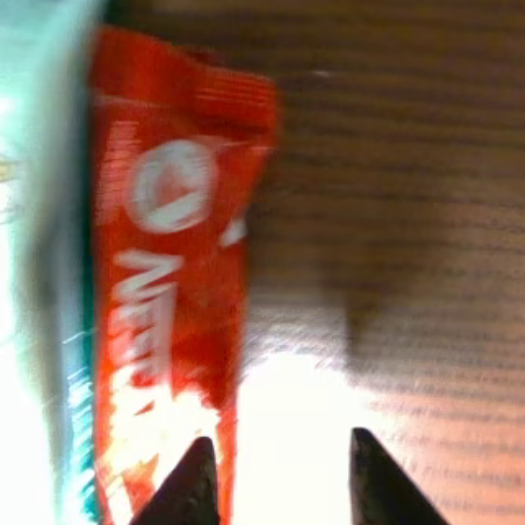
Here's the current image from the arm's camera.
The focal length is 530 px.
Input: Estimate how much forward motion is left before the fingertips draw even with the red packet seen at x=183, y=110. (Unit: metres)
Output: 0.010 metres.
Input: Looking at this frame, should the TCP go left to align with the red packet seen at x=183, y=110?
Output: Yep.
